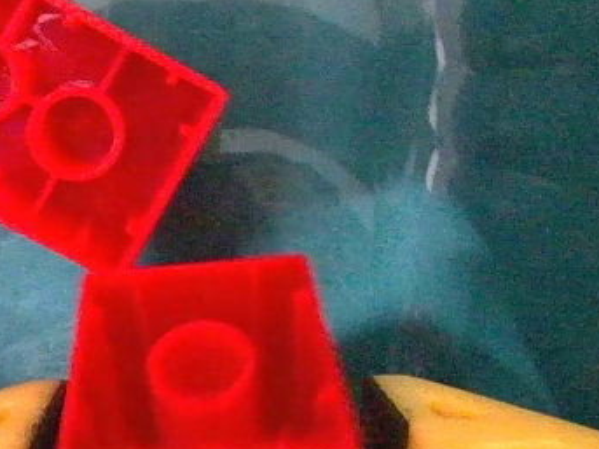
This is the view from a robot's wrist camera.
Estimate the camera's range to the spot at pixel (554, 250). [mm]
103 millimeters
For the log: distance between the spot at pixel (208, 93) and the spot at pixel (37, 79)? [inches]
1.0 inches
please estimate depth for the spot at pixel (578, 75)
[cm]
9.8 centimeters
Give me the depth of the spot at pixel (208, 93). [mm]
94 millimeters
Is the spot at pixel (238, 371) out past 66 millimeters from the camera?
Yes
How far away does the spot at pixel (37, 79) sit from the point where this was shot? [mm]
92 millimeters
